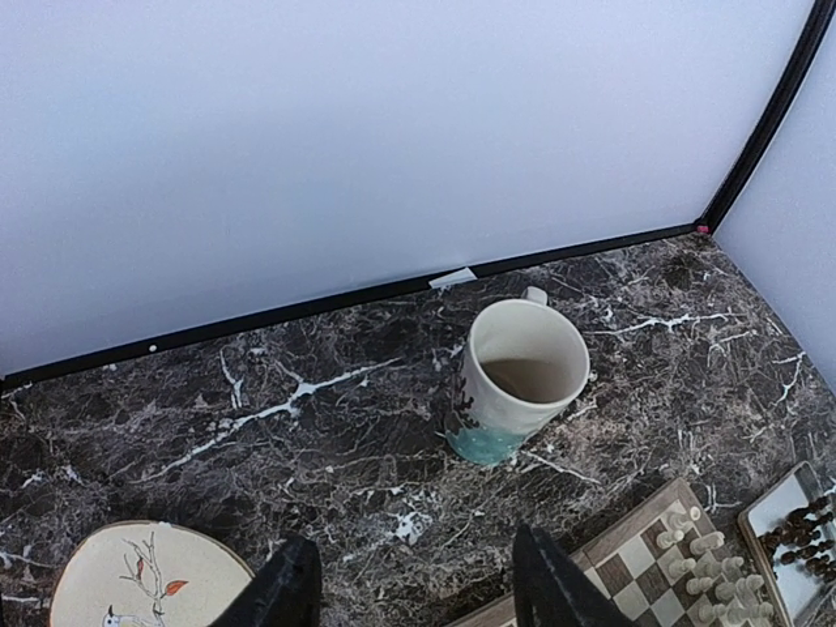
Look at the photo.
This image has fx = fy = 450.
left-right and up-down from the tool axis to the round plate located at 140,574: 22.1 cm left / 22.0 cm down
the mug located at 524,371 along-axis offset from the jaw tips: 26.3 cm
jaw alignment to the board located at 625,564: 18.6 cm right / 23.9 cm down
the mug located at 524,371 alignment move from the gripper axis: 9.7 cm right / 11.0 cm down
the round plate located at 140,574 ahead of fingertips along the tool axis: 10.6 cm
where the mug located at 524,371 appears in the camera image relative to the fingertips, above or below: above
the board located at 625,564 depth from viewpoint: 31.6 cm
